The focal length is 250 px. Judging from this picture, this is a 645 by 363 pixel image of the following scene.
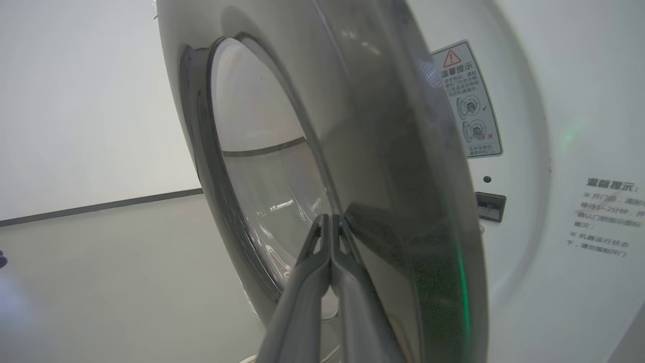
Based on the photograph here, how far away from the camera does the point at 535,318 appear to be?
0.169 m

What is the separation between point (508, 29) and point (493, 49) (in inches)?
0.48

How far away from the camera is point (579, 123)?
0.121 m

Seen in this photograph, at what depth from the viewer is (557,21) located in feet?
0.369

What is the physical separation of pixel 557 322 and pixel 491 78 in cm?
17.2

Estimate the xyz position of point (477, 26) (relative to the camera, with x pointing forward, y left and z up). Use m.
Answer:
(0.138, -0.089, 0.089)

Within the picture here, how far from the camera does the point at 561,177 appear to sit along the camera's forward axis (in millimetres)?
133

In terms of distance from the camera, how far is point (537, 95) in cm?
12.8

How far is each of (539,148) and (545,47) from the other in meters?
0.054

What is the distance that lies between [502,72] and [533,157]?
0.176ft

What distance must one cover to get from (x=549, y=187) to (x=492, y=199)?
0.039 meters

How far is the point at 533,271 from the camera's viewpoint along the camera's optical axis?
0.159 m

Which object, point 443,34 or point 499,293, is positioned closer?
point 443,34

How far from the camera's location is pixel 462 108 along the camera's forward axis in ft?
0.544

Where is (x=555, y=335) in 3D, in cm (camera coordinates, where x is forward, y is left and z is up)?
(16.4, -16.5, -11.0)

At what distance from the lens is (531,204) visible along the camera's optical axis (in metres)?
0.151

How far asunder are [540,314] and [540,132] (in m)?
0.130

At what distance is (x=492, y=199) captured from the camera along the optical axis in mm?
175

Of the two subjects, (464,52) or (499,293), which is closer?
(464,52)

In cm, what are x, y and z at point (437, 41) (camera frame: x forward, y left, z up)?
(15.9, -7.5, 9.2)
